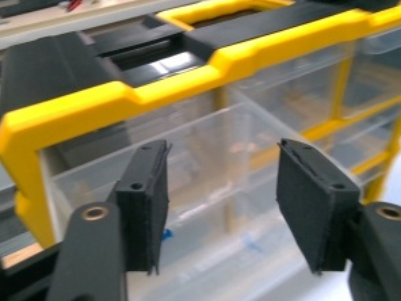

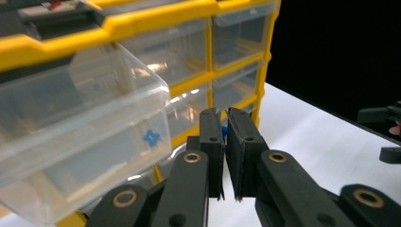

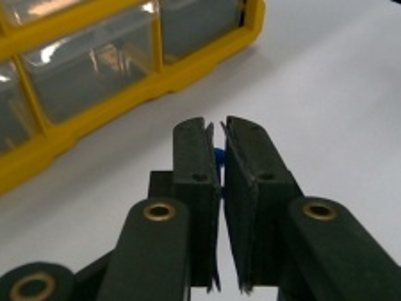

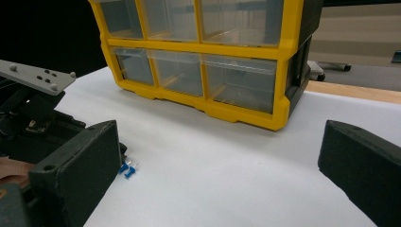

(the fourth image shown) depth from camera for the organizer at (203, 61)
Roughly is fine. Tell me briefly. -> About 31 centimeters from the camera.
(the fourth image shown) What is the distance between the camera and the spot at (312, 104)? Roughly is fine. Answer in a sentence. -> I'd say 35 centimeters.
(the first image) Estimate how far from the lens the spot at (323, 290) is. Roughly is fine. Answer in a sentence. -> It's 37 centimeters away.
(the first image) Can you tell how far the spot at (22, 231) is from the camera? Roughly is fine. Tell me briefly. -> 128 centimeters.
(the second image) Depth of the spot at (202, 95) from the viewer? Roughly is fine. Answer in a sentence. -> I'd estimate 33 centimeters.
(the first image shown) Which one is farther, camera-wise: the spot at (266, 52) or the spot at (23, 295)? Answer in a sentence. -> The spot at (266, 52) is more distant.
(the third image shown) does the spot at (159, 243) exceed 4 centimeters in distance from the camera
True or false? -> true
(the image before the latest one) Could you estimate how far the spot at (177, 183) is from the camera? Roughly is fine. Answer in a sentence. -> That's 8 centimeters.
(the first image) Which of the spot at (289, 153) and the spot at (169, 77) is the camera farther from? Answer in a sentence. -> It would be the spot at (169, 77).
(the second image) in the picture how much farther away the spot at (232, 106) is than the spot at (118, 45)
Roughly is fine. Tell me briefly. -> Approximately 19 centimeters.
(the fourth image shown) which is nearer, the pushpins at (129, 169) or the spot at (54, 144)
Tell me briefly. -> the spot at (54, 144)
